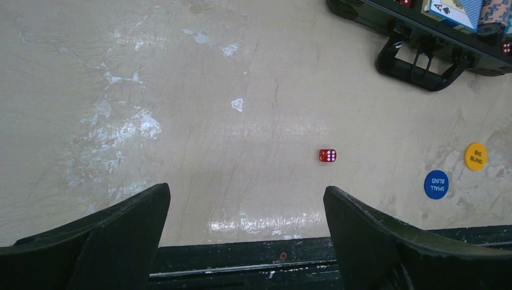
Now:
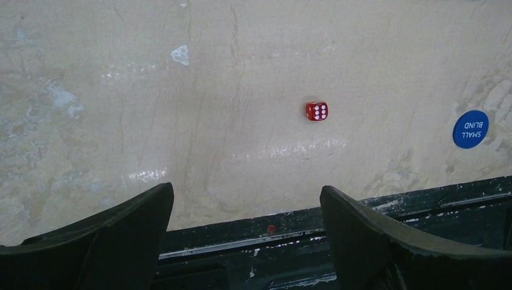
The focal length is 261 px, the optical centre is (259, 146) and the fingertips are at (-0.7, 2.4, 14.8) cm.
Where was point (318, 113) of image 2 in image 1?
[329, 156]
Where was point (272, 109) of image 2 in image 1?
[295, 151]
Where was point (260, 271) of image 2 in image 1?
out of view
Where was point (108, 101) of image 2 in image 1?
[180, 129]
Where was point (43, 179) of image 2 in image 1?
[114, 184]
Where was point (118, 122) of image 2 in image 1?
[183, 145]
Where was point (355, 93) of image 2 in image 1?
[354, 146]
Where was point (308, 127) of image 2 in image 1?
[320, 167]
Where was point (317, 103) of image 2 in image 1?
[329, 149]
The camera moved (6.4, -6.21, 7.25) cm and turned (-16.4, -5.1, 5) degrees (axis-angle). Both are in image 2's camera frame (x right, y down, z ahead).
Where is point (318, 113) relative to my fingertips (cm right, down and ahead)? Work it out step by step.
Match in image 1: (329, 156)
Lens distortion: small
Without the rotation = (329, 156) rotated by (16.4, 5.1, -5) degrees = (355, 71)
Parallax in y = 71 − 113 = -42 px
Pixels from centre = 71 − 146 = -75 px
Depth = (focal length × move down − pixels from centre × move ahead) ÷ parallax = (261 × (-6.21) − (-75) × 7.25) ÷ (-42) = (-1620.81 − (-543.75)) ÷ (-42) = -1077.06 ÷ (-42) = 25.6 cm
Right of the camera = (x − centre x) × depth ÷ focal length = (318 − 259) × 25.6 ÷ 261 = 5.8 cm
Down from the camera = (y − centre y) × depth ÷ focal length = (113 − 146) × 25.6 ÷ 261 = -3.2 cm
From the fingertips = (right, down, depth) − fingertips = (5.8, -3.2, 25.6) − (-0.7, 2.4, 14.8) = (6.5, -5.6, 10.8) cm
Is that point where the fingertips would close? no
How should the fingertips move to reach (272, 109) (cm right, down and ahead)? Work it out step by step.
Match in image 1: (295, 151)
Lens distortion: small
Without the rotation = (295, 151) rotated by (16.4, 5.1, -5) degrees = (318, 70)
Parallax in x = 318 − 272 = 46 px
Pixels from centre = 318 − 259 = 59 px
Depth = (focal length × move right − pixels from centre × move ahead) ÷ parallax = (261 × 6.4 − 59 × 7.25) ÷ 46 = (1670.4 − 427.75) ÷ 46 = 1242.65 ÷ 46 = 27.0 cm
Right of the camera = (x − centre x) × depth ÷ focal length = (272 − 259) × 27.0 ÷ 261 = 1.3 cm
Down from the camera = (y − centre y) × depth ÷ focal length = (109 − 146) × 27.0 ÷ 261 = -3.8 cm
From the fingertips = (right, down, depth) − fingertips = (1.3, -3.8, 27.0) − (-0.7, 2.4, 14.8) = (2.0, -6.2, 12.2) cm
Is that point where the fingertips would close? no
